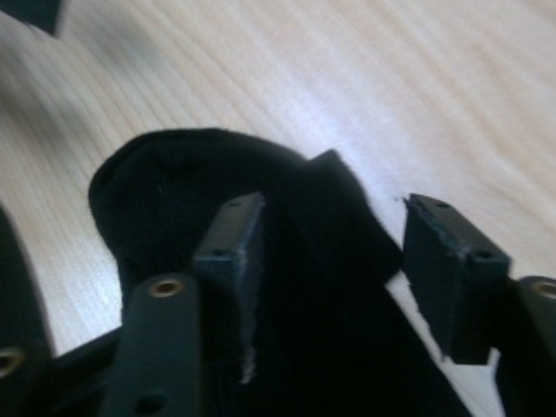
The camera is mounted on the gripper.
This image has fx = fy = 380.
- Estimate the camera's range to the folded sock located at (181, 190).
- 0.136 m
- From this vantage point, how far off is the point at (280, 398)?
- 0.099 m
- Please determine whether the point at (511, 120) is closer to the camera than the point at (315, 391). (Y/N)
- N
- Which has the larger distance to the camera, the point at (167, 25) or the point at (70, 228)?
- the point at (167, 25)
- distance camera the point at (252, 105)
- 0.163 m
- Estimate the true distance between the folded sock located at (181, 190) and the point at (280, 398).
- 0.076 m
